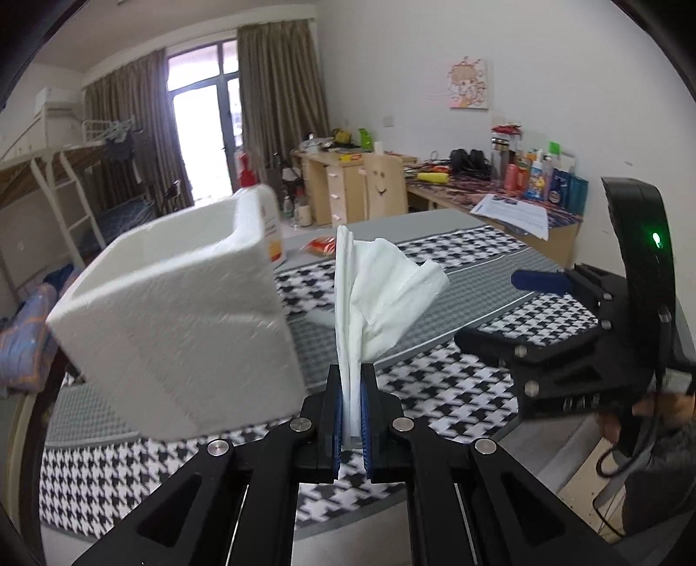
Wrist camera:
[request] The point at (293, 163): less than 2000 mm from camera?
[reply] no
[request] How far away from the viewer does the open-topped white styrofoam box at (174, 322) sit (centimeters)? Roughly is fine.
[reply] 13 cm
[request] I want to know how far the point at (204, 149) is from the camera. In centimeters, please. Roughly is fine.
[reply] 276 cm
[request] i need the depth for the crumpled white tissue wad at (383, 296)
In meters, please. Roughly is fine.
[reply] 0.14 m
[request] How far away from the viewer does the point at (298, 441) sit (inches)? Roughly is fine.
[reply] 3 in
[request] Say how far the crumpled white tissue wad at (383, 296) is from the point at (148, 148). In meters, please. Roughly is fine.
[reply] 3.73 m
